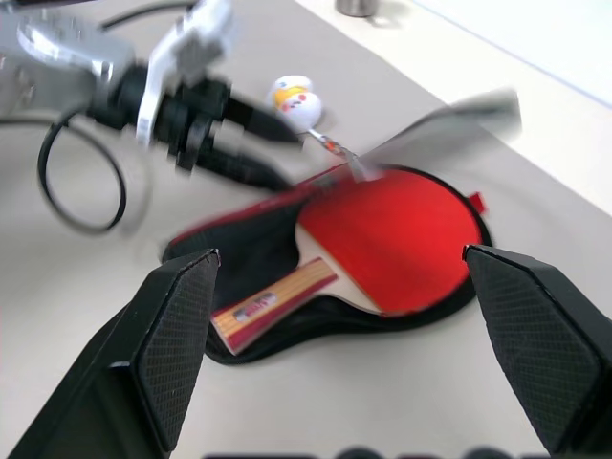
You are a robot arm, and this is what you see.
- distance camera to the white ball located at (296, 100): 420 mm
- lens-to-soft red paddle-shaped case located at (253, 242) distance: 318 mm
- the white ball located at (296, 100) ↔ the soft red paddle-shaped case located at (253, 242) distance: 189 mm
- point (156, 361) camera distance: 64 mm
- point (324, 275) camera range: 305 mm
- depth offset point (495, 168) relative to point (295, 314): 108 mm
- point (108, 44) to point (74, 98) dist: 43 mm
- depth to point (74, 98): 252 mm
